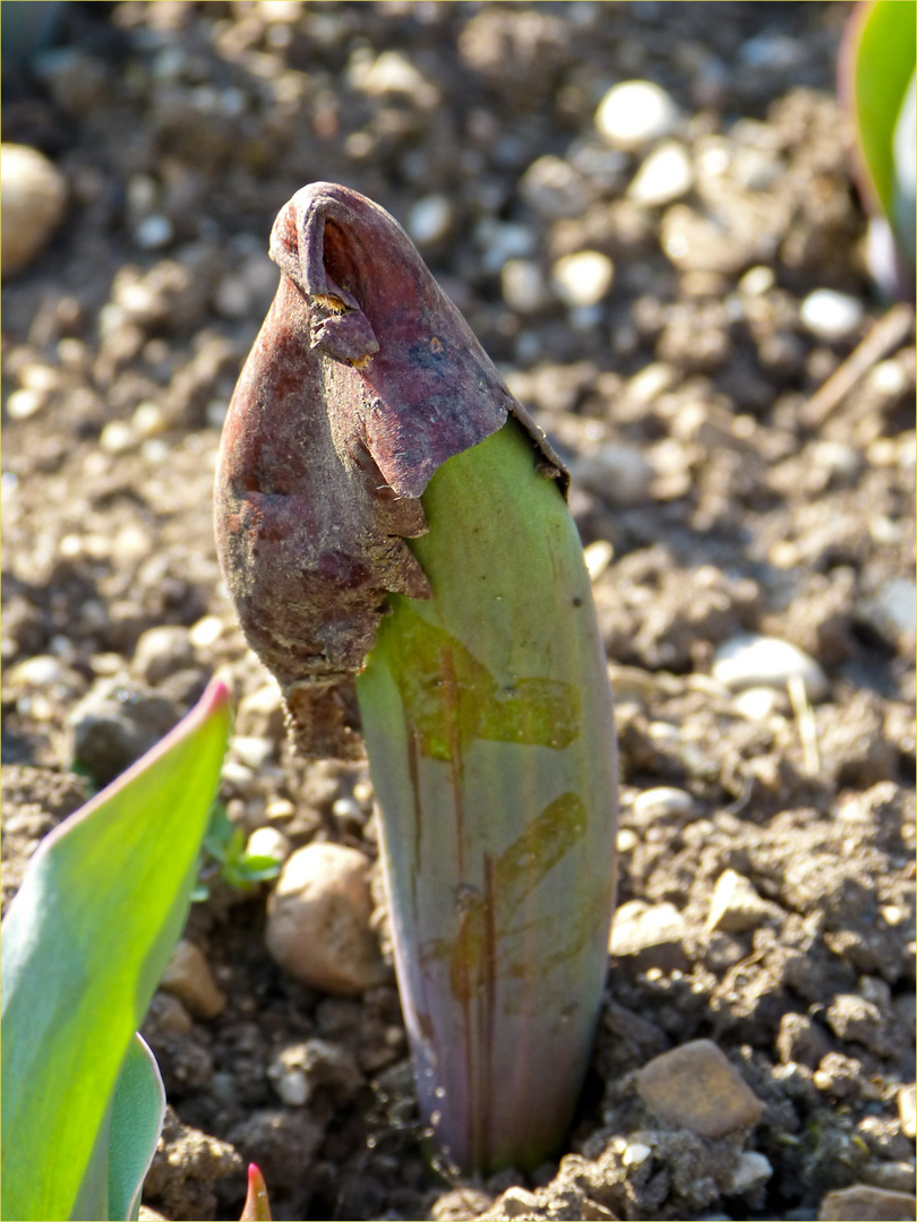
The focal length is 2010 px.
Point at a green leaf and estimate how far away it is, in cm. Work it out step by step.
Location: (498, 806)
Endpoints: (491, 439), (498, 1165)
Apparent span = sqrt((498 - 491)^2 + (1165 - 439)^2) = 726 px
True span ≈ 7.5 cm
Depth = focal length * true span / apparent span = 2010 * 7.5 / 726 = 20.8 cm
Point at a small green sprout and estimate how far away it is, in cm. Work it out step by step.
Location: (230, 858)
Endpoints: (211, 811), (246, 889)
Apparent span = sqrt((246 - 211)^2 + (889 - 811)^2) = 85 px
True span ≈ 1.1 cm
Depth = focal length * true span / apparent span = 2010 * 1.1 / 85 = 26.0 cm
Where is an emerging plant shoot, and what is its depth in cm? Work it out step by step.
Location: (437, 660)
Endpoints: (319, 183), (554, 1151)
Apparent span = sqrt((554 - 319)^2 + (1151 - 183)^2) = 996 px
True span ≈ 9.8 cm
Depth = focal length * true span / apparent span = 2010 * 9.8 / 996 = 19.8 cm
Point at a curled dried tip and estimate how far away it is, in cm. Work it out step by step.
Location: (342, 446)
Endpoints: (299, 749), (377, 207)
Apparent span = sqrt((377 - 299)^2 + (749 - 207)^2) = 548 px
True span ≈ 5.1 cm
Depth = focal length * true span / apparent span = 2010 * 5.1 / 548 = 18.7 cm
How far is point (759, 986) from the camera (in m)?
0.23
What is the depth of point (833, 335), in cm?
36.1
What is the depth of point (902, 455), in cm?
33.6
